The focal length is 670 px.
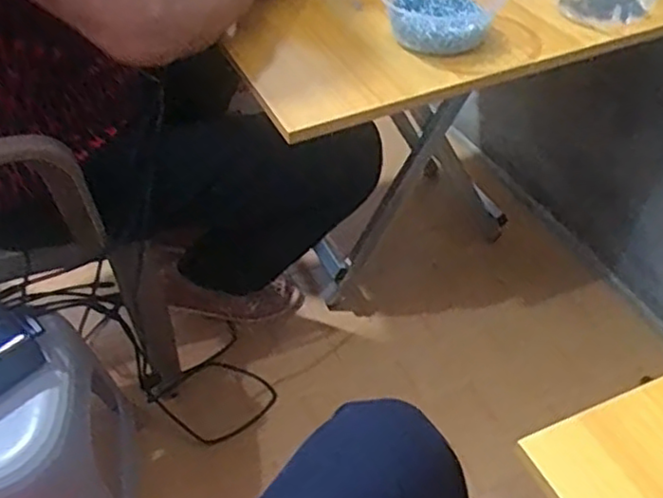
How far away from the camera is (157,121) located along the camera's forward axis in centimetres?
80.6

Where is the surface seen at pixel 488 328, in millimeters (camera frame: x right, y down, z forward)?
(255, 130, 1104)

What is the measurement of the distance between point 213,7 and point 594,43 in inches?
17.02

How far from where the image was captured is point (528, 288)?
1.24 m

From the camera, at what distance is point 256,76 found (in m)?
0.85

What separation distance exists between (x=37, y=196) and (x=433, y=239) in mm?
738

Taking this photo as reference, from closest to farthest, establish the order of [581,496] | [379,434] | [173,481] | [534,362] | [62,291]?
1. [581,496]
2. [379,434]
3. [62,291]
4. [173,481]
5. [534,362]

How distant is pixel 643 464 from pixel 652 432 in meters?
0.03

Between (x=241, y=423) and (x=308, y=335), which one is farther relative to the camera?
(x=308, y=335)

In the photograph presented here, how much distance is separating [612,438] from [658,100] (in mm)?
711

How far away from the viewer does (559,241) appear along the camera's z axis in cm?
125.8

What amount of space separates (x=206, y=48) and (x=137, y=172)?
16.8 centimetres

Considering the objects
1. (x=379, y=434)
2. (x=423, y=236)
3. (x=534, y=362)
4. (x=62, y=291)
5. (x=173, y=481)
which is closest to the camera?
(x=379, y=434)

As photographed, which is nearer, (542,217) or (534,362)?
(534,362)

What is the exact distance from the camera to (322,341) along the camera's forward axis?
109.6 cm

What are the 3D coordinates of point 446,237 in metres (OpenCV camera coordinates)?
(0.214, -0.021, 1.278)

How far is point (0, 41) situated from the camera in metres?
0.64

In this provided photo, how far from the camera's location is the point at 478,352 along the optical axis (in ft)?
3.51

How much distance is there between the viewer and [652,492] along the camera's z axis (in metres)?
0.40

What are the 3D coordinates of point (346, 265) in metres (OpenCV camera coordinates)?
(0.025, 0.027, 1.115)

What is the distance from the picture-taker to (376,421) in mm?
505

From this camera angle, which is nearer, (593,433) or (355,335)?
(593,433)

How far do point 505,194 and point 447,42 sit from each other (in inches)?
24.11
